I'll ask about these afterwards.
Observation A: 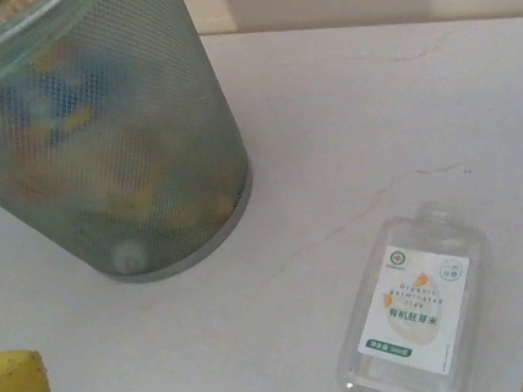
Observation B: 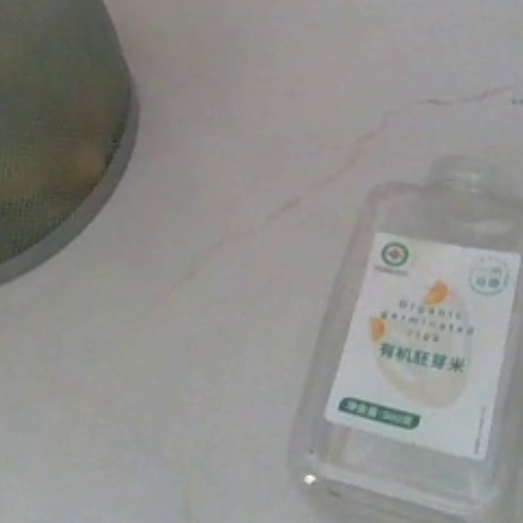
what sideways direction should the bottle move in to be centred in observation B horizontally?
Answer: left
